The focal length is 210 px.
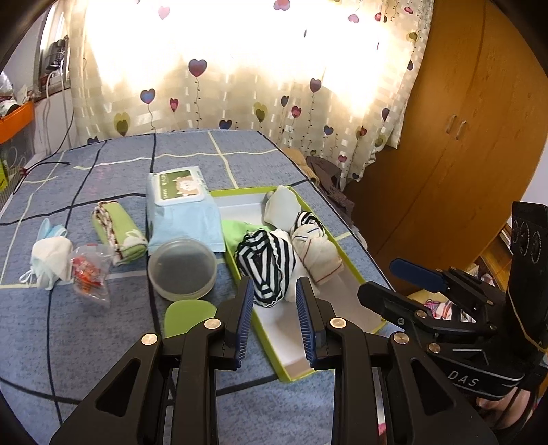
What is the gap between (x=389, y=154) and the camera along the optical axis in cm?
87.8

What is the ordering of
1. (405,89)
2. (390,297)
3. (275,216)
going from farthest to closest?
1. (405,89)
2. (275,216)
3. (390,297)

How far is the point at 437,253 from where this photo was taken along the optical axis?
0.739 metres

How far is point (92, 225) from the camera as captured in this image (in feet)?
0.806

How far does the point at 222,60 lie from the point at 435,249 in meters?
1.112

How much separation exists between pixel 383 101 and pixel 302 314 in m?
0.974

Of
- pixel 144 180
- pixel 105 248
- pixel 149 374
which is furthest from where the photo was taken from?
pixel 144 180

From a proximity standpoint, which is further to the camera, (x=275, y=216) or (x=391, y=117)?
(x=391, y=117)

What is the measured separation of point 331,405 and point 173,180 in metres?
0.340

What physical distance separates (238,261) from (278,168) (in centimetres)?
30.2

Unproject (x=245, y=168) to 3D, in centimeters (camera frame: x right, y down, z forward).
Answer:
(-6.1, -13.6, 45.4)

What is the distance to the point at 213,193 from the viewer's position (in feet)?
1.046

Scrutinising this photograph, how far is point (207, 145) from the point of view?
0.506 m

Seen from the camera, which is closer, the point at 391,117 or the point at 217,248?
the point at 217,248

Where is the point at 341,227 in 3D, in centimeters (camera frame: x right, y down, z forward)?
(12.6, -0.4, 37.1)

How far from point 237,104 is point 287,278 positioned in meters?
0.625

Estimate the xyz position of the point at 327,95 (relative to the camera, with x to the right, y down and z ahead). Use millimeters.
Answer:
(234, -571, 744)

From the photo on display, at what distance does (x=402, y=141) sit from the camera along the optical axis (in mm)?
803

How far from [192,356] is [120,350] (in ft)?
0.597

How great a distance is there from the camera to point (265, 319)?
0.226 meters

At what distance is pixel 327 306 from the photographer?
3.64 inches

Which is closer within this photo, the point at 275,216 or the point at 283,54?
the point at 275,216

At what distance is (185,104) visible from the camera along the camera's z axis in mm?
559
